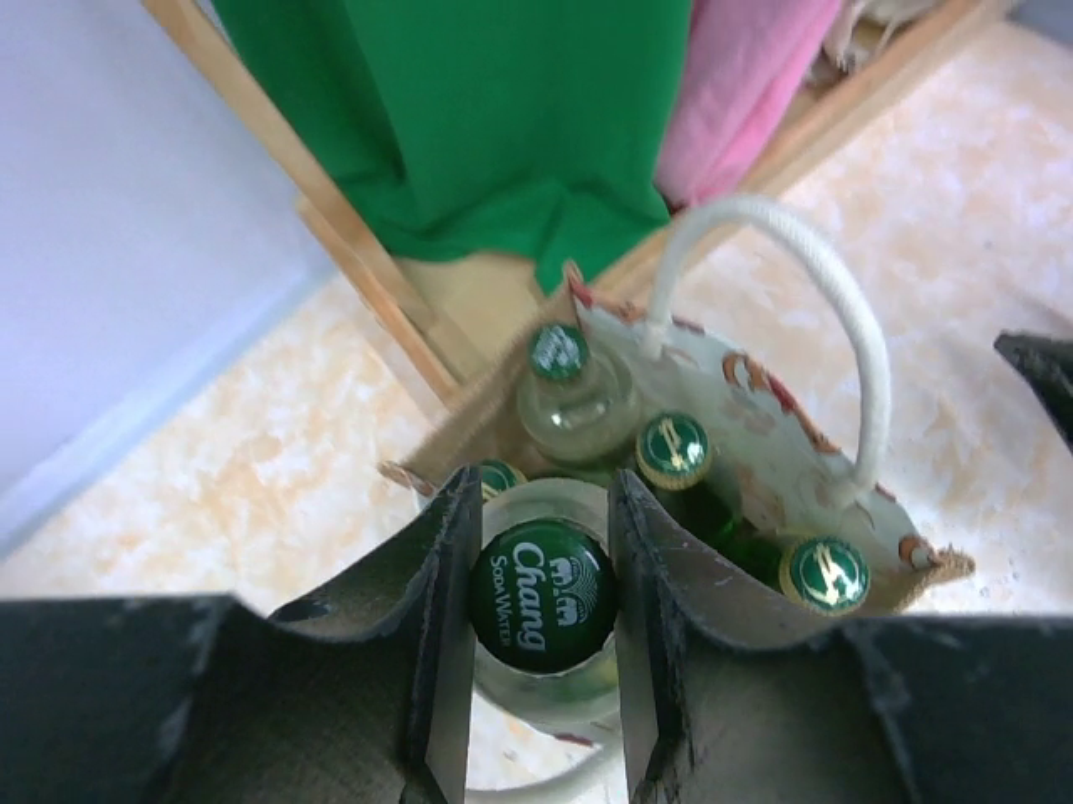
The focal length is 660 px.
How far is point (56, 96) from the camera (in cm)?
36.4
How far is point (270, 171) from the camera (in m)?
0.483
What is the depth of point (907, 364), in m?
0.420
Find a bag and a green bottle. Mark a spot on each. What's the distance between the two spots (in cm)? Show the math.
Bag: pixel (798, 484), depth ≈ 32.6 cm
Green bottle: pixel (579, 406), depth ≈ 31.1 cm
Gap in the image plane ≈ 11.7 cm
Depth gap = 32.6 - 31.1 = 1.5 cm
Total distance = √(gap in the image plane² + depth gap²) = √(11.7² + 1.5²) = 11.8 cm
